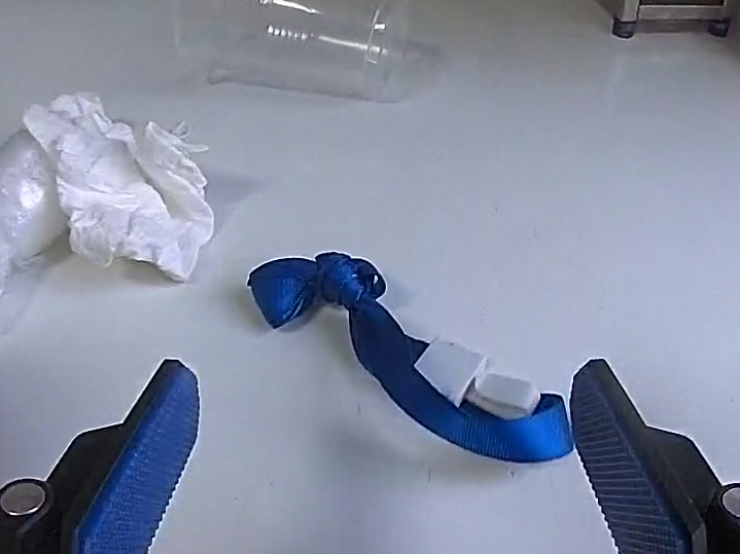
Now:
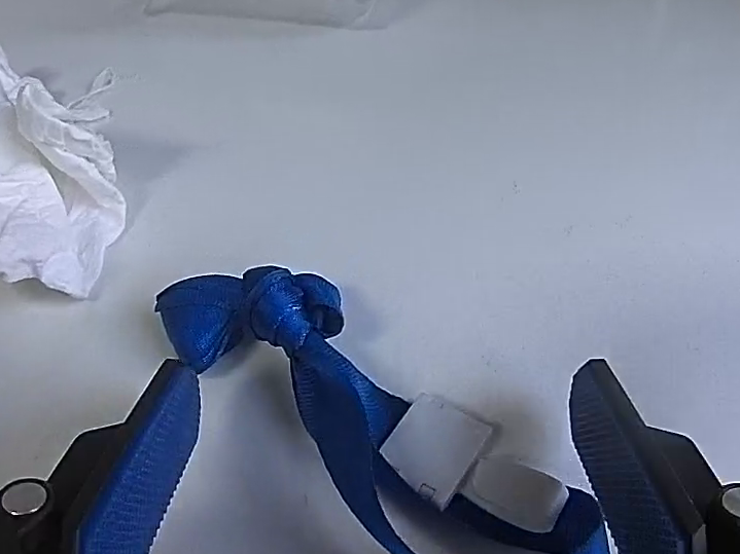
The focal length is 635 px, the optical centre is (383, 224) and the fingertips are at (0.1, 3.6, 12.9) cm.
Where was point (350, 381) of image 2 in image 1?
[394, 321]
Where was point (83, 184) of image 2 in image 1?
[181, 201]
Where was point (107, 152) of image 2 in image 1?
[202, 178]
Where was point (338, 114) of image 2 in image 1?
[368, 162]
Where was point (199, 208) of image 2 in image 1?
[269, 223]
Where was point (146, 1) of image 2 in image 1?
[208, 71]
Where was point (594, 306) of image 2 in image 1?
[583, 320]
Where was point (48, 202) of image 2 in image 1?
[157, 211]
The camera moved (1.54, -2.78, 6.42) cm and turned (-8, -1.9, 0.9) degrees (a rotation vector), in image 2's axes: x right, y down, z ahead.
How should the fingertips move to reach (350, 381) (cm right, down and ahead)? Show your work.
Same point in image 1: (394, 321)
Lens distortion: small
Without the rotation = (394, 321) rotated by (8, 1.9, -0.9) degrees = (416, 231)
Shift in y = 231 - 381 = -150 px
Pixels from centre = 231 - 224 = 7 px
Depth = (focal length × move down - pixels from centre × move ahead) / shift = (635 × (-2.78) - 7 × 6.42) / (-150) = (-1765.3 - 44.94) / (-150) = -1810.24 / (-150) = 12.1 cm
Right of the camera = (x - centre x) × depth / focal length = (350 - 383) × 12.1 / 635 = -0.6 cm
Down from the camera = (y - centre y) × depth / focal length = (381 - 224) × 12.1 / 635 = 3.0 cm
Offset = (right, down, depth) - fingertips = (-0.6, 3.0, 12.1) - (0.1, 3.6, 12.9) = (-0.7, -0.6, -0.8) cm
Between the fingers? yes
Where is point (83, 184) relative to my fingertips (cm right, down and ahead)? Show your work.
Same point in image 1: (181, 201)
Lens distortion: too large to triangulate
Depth by eye ≈ 15.3 cm
Right of the camera ≈ -7.9 cm
Down from the camera ≈ -1.0 cm
Offset = (right, down, depth) - fingertips = (-7.9, -1.0, 15.3) - (0.1, 3.6, 12.9) = (-8.0, -4.6, 2.4) cm
Between the fingers? no
